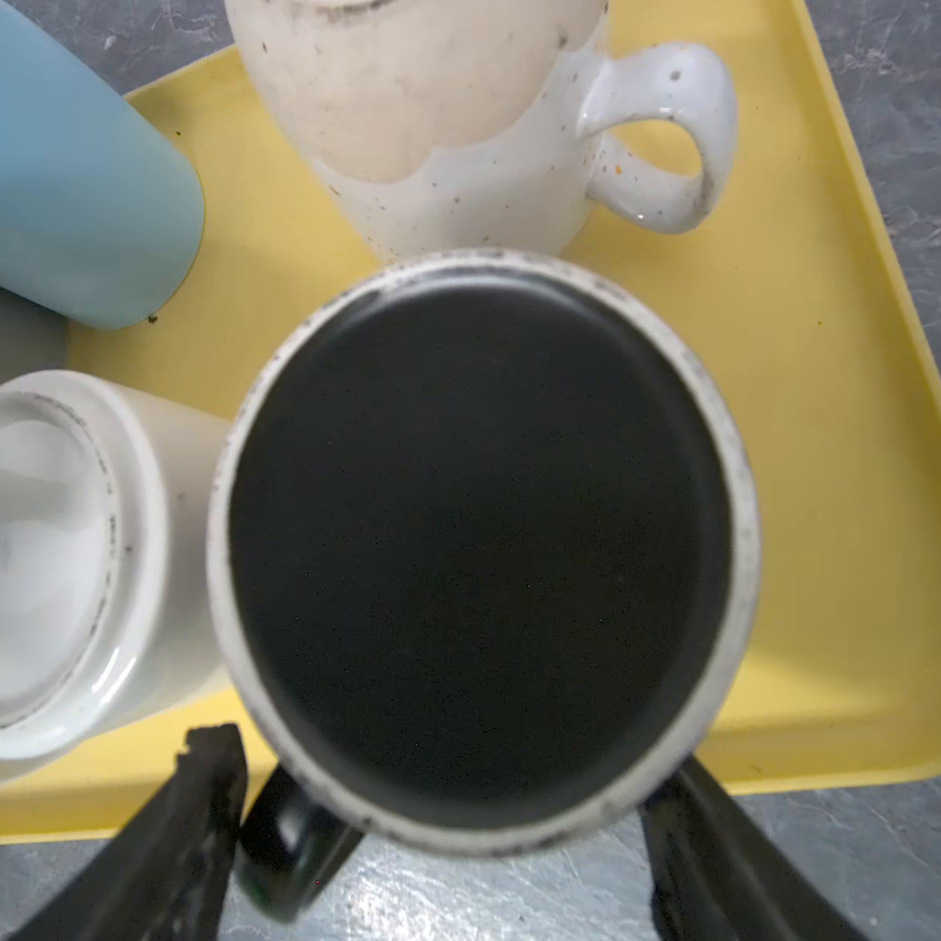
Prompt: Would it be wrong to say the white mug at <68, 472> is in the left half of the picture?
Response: no

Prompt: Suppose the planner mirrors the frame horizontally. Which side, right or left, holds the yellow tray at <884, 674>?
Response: left

